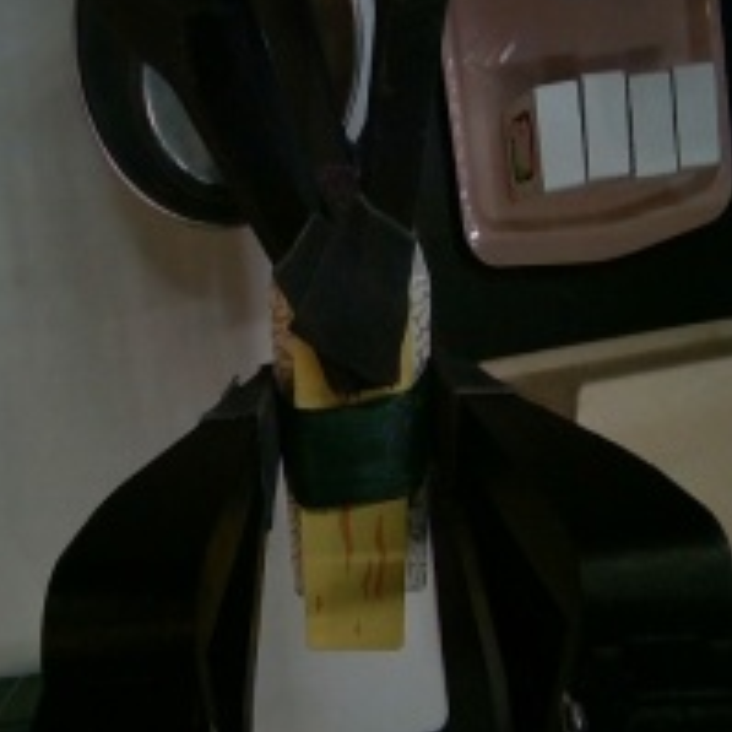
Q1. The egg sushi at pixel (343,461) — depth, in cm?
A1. Approx. 12.1 cm.

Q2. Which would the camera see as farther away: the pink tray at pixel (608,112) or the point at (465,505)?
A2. The pink tray at pixel (608,112).

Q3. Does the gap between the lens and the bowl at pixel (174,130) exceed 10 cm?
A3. Yes.

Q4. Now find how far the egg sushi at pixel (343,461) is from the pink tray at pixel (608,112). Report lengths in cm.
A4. Approx. 21.0 cm.

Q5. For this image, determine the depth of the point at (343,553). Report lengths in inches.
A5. Approx. 5.1 in.

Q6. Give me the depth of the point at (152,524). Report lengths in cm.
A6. Approx. 8.0 cm.

